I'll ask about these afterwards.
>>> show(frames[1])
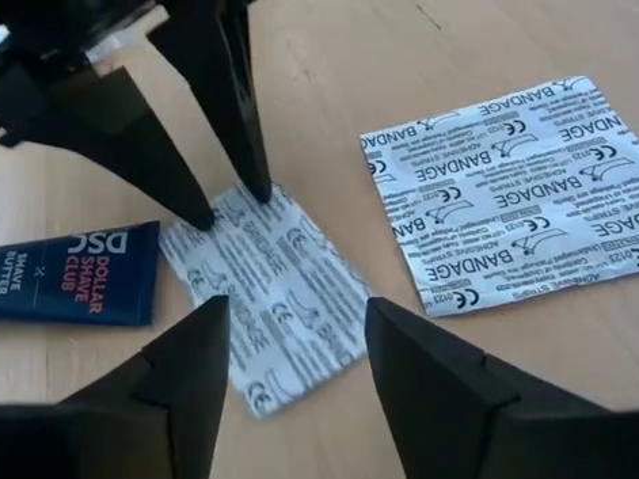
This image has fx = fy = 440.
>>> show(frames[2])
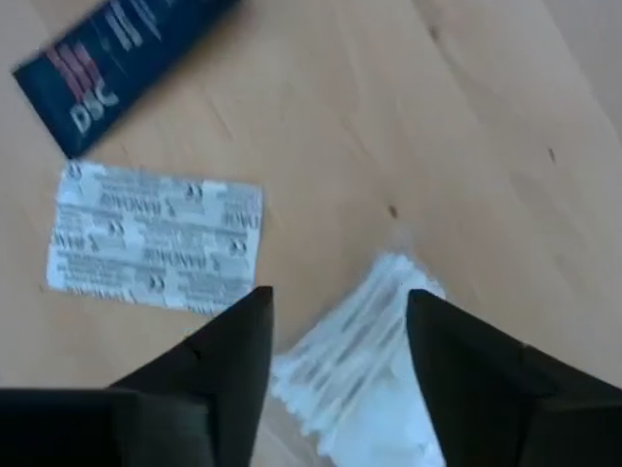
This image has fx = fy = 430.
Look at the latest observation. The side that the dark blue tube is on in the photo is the left.
